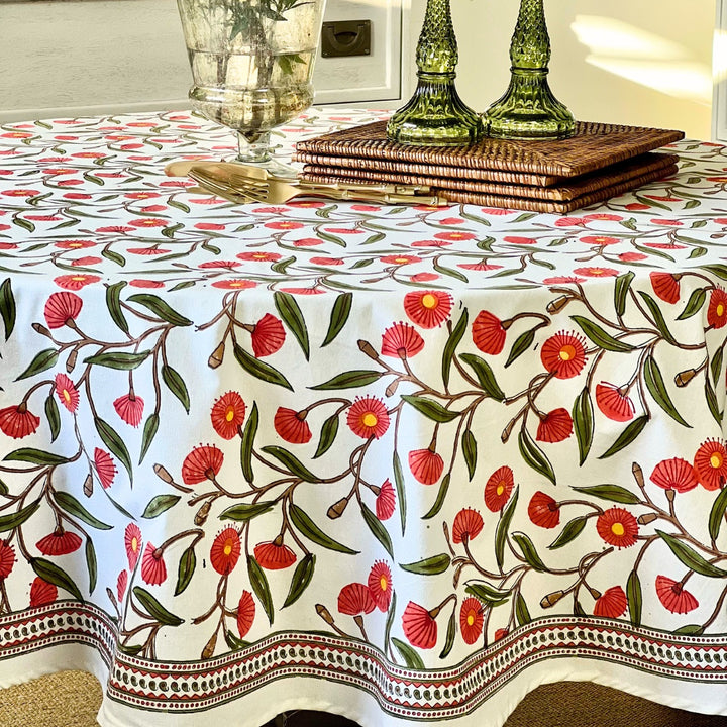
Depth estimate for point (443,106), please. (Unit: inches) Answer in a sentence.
Point (443,106) has a depth from the camera of 61.7 in.

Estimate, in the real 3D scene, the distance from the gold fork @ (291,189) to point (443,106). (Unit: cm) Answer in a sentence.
Taking depth into account, the gold fork @ (291,189) and point (443,106) are 16.9 cm apart.

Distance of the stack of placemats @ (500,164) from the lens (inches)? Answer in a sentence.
Relative to the camera, the stack of placemats @ (500,164) sits at a depth of 57.9 in.

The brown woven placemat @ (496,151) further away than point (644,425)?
yes

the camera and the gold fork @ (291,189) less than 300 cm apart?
yes

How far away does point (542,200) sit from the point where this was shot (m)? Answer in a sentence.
From the viewpoint of this photo, point (542,200) is 1.454 m away.

